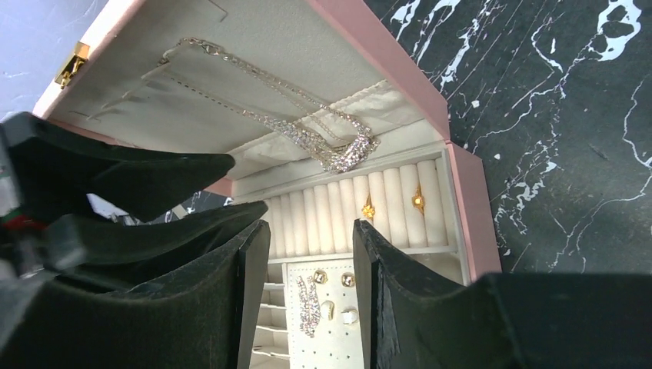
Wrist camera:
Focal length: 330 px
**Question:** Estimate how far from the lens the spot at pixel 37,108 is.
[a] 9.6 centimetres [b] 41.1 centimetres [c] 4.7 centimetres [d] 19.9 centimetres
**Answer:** [d] 19.9 centimetres

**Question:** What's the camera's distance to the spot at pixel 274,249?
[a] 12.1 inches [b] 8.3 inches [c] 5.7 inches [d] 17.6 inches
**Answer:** [a] 12.1 inches

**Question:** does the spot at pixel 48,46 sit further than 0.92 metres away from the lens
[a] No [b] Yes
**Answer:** [a] No

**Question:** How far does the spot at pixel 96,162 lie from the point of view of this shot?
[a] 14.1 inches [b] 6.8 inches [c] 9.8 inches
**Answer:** [b] 6.8 inches

